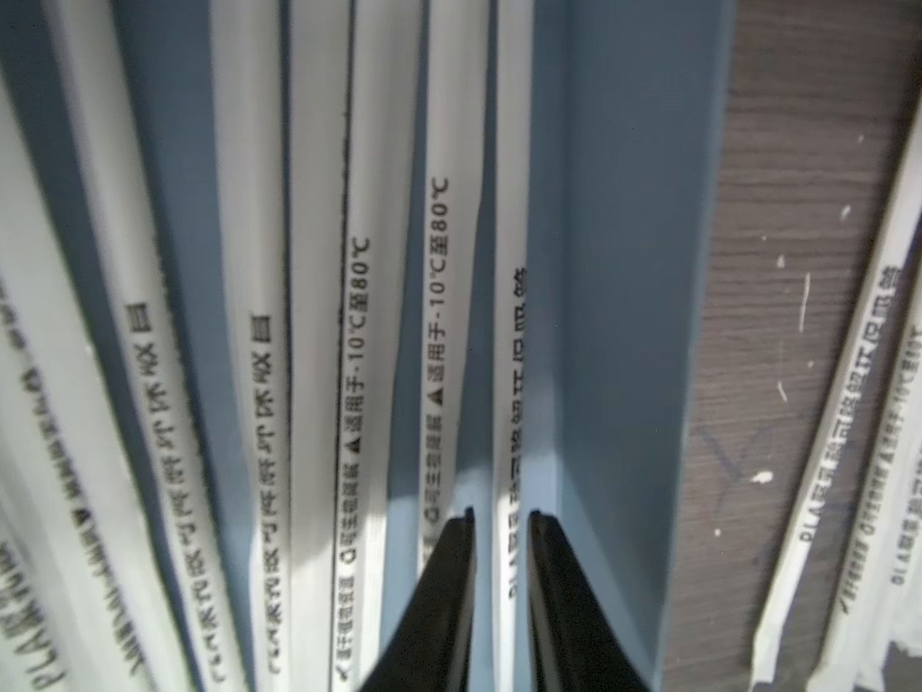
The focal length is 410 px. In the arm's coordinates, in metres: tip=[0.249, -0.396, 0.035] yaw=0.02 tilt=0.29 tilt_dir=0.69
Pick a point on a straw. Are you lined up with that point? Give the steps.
Straw: pixel (510, 370)
Spot straight below the gripper: (481, 504)
Gap right in the image: about 0.008 m
Gap up in the image: about 0.035 m
Image right, in the arm's axes = (cos(yaw), sin(yaw)) = (cos(0.02), sin(0.02)) = (1.000, 0.020)
Image up, in the arm's axes = (-sin(yaw), cos(yaw)) = (-0.020, 1.000)
Move = gap right * image right + gap up * image up = 0.008 * (1.000, 0.020) + 0.035 * (-0.020, 1.000) = (0.007, 0.035) m
Target = tip + move = (0.249, -0.396) + (0.007, 0.035) = (0.256, -0.361) m
Length of the move = sqrt(0.007^2 + 0.035^2) = 0.036 m
Lined up (within 0.02 m)? 0.036 >= 0.02, so no
